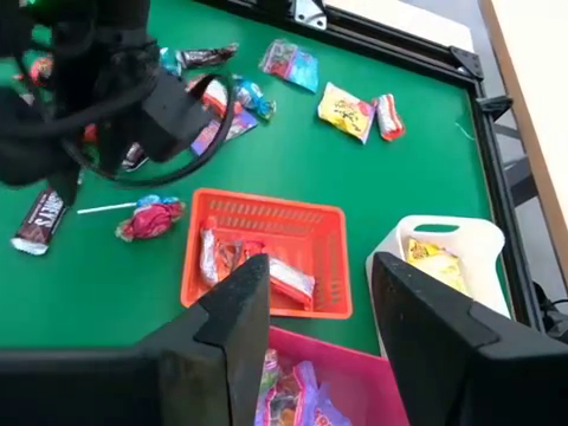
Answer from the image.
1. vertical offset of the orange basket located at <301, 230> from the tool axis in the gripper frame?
Down: 0.109 m
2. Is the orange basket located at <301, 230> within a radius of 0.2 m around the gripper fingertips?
No
